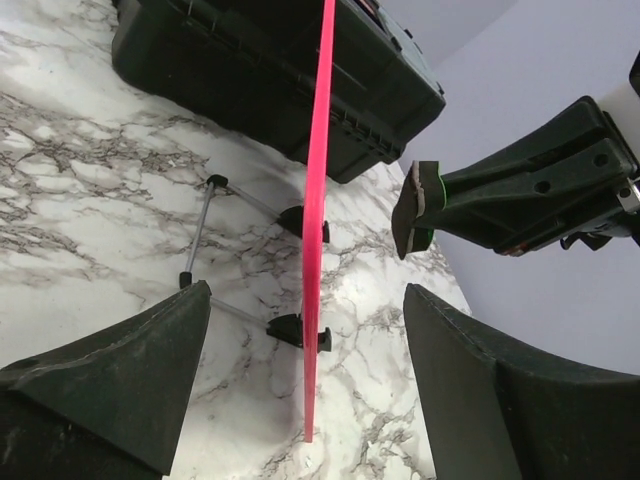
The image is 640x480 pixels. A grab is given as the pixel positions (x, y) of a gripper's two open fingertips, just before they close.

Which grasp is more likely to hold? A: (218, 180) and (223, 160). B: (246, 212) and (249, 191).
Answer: B

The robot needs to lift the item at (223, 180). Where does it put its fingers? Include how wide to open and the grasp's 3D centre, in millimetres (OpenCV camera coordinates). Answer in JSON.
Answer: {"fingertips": [[236, 177], [241, 213]], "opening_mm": 52, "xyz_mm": [-96, -57, 449]}

